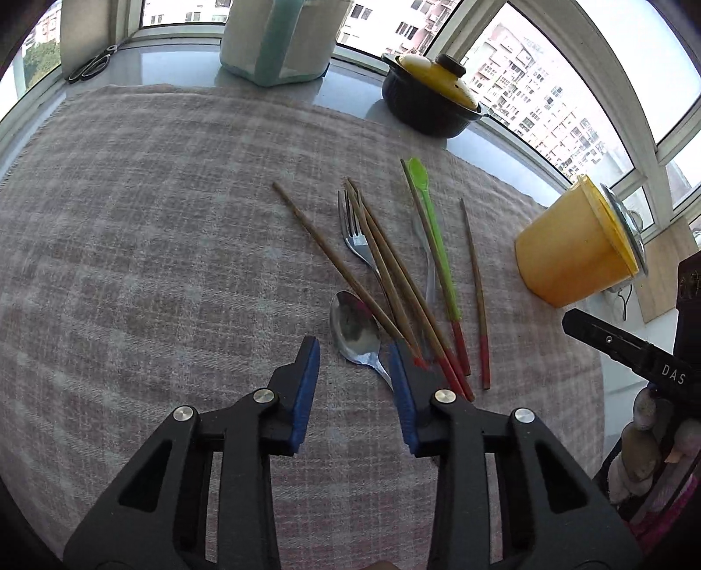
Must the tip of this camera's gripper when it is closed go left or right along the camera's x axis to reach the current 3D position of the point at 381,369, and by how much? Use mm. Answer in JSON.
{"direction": "right", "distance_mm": 21}

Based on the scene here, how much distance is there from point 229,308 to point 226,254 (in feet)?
0.127

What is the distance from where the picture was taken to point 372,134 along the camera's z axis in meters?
0.299

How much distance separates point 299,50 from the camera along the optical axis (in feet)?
0.795

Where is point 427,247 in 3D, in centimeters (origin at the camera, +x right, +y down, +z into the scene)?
(7.1, -2.8, 24.5)

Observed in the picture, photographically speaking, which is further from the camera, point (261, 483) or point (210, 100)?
point (210, 100)

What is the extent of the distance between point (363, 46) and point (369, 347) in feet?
1.831

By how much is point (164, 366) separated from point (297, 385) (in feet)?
0.333

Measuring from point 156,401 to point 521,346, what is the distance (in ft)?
1.057

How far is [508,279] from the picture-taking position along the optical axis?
280 mm

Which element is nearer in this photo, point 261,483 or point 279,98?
point 261,483

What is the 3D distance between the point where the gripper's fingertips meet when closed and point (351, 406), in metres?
0.055

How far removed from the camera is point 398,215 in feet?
0.816

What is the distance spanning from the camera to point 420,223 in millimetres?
257

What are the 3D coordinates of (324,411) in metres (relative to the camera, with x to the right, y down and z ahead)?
(-0.017, 0.083, 0.151)

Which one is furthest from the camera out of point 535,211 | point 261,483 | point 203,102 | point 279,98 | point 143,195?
point 535,211

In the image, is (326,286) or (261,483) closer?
(261,483)

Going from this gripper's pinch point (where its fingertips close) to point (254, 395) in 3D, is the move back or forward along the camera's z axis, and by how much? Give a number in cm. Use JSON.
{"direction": "back", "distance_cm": 5.4}

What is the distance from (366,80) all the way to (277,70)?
8.90 inches

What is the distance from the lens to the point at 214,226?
175mm

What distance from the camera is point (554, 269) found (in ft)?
0.821

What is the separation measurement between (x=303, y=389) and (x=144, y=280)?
0.136 meters

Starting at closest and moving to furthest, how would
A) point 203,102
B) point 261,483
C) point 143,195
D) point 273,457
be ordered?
point 261,483
point 273,457
point 143,195
point 203,102

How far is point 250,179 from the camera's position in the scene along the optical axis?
20.4 cm

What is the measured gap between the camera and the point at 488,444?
0.062 meters

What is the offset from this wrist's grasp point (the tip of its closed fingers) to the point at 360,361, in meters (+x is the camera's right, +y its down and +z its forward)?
(0.006, 0.021, 0.042)

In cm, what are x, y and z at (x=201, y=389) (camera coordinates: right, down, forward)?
(-8.6, 6.5, 12.8)
